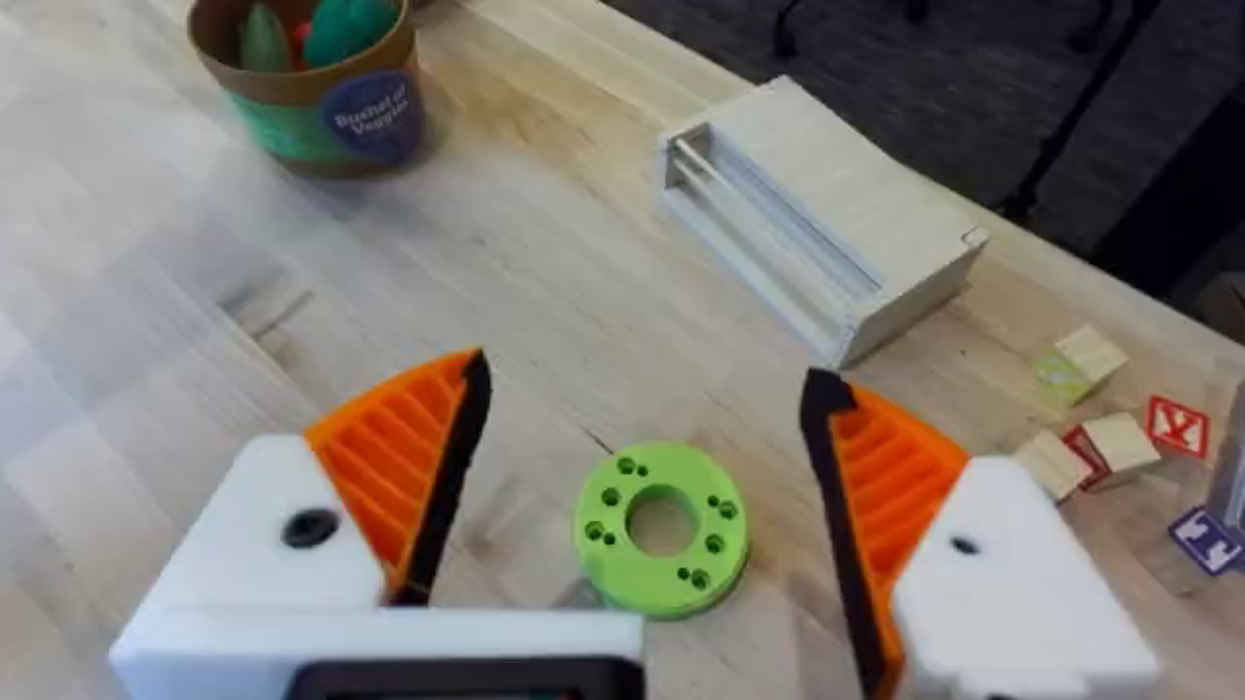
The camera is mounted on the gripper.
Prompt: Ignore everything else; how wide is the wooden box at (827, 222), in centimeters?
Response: about 12.0 cm

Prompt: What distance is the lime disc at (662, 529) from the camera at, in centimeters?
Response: about 37.4 cm

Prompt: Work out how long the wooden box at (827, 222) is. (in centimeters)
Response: about 19.1 cm

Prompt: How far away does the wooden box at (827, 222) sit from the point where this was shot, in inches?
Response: about 16.7 in

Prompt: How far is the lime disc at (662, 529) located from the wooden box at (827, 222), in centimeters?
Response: about 20.3 cm

